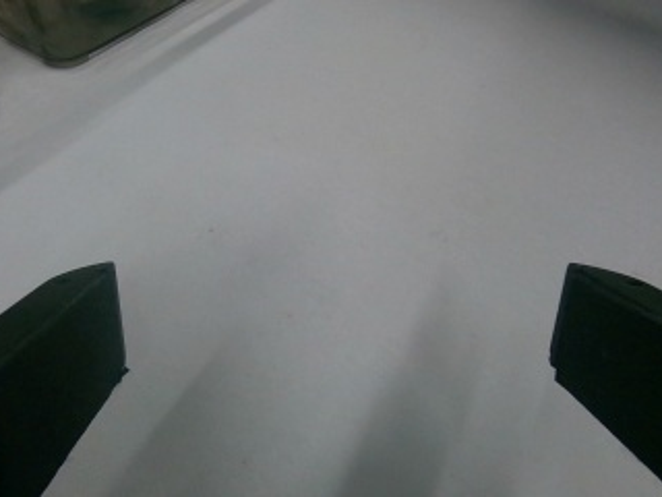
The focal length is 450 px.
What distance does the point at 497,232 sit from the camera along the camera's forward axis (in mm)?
163

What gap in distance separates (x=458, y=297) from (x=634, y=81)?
0.610 ft

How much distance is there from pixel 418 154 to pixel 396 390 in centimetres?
9.8

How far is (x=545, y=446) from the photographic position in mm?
120

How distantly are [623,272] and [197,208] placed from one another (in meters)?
0.148

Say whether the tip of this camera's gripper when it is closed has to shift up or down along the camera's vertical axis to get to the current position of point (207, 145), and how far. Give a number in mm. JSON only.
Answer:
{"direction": "up", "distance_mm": 45}

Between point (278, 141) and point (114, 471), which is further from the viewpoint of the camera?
point (278, 141)

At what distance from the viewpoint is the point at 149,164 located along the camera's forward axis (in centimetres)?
15.4

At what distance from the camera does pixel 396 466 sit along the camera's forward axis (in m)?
0.110

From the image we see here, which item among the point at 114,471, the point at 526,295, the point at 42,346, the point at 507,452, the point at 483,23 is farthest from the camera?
the point at 483,23

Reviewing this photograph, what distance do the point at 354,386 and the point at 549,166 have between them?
0.130 metres

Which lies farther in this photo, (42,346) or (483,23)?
(483,23)

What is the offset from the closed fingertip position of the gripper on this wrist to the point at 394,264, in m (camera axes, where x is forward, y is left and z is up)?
(0.034, -0.019, 0.001)

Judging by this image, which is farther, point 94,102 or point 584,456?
point 94,102

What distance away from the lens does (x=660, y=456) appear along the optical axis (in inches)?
2.65

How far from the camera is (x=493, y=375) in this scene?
13.0cm

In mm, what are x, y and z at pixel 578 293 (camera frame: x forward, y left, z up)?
(80, -42, -8)

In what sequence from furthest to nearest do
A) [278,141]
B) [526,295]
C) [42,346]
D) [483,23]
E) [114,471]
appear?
[483,23], [278,141], [526,295], [114,471], [42,346]

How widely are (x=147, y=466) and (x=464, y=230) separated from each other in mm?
122

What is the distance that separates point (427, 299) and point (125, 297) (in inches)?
3.54

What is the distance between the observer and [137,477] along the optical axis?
0.321 feet

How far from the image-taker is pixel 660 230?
17.9 centimetres

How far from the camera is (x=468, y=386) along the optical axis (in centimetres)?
12.7

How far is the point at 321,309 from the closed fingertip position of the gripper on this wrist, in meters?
0.023

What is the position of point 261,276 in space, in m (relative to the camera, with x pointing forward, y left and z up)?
(0.135, 0.021, -0.008)

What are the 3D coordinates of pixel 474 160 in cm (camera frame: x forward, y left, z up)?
(18.5, -5.7, 3.5)

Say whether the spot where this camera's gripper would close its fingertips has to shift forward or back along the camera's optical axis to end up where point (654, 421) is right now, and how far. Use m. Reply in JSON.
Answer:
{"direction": "back", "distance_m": 0.045}
